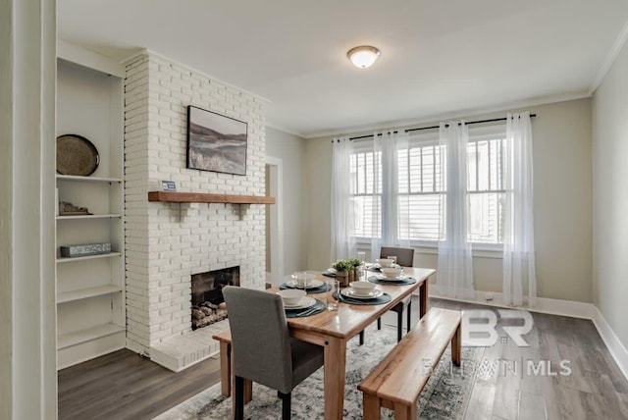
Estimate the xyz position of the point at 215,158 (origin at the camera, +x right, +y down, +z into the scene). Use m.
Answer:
(-1.05, -0.55, 3.63)

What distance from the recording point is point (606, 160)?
131 inches

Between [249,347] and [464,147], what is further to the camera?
[464,147]

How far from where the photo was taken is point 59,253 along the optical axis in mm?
2955

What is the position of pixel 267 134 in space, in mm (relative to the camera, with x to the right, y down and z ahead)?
(-732, -1179, 5359)

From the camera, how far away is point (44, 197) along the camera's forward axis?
409 millimetres

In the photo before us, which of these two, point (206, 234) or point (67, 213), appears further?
point (206, 234)

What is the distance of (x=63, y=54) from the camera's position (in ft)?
9.19

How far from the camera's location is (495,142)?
4.56m

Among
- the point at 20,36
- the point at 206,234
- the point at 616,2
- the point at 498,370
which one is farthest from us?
the point at 206,234

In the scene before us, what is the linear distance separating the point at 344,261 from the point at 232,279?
5.62 ft

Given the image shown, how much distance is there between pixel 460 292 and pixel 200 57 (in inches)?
168

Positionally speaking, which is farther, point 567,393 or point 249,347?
point 567,393

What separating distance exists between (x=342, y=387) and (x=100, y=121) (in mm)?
3179

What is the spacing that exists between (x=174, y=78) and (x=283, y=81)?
110 centimetres

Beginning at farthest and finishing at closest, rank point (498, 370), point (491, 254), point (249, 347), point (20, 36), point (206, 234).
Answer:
point (491, 254), point (206, 234), point (498, 370), point (249, 347), point (20, 36)

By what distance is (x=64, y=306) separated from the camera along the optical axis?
3031mm

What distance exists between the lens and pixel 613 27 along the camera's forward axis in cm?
262

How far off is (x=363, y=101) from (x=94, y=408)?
4.02m

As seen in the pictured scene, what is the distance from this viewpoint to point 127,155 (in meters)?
3.19

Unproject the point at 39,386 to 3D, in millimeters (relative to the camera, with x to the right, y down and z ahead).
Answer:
(-310, 199, 386)

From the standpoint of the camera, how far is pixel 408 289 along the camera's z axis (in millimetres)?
2562

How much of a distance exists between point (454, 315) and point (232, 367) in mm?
1816
